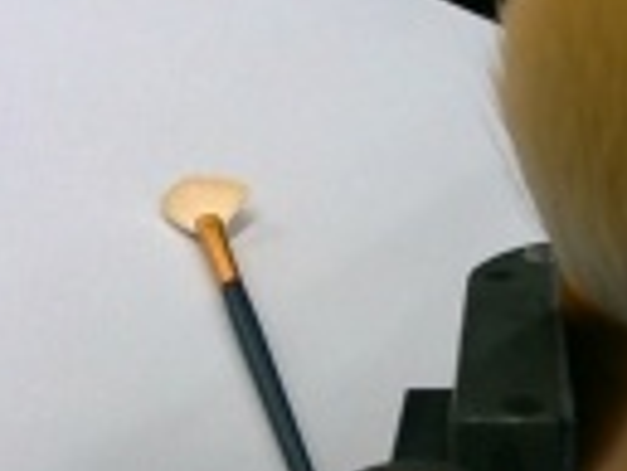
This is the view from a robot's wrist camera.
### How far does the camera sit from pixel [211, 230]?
Pixel [211, 230] sits about 36 centimetres away.

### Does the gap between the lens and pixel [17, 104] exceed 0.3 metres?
yep

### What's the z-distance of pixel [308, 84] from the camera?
Maybe 46 centimetres.

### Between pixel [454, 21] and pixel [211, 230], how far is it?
About 22 centimetres, straight-line.

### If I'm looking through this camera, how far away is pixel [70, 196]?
It's 38 centimetres away.

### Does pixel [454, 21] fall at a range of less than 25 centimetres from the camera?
nope

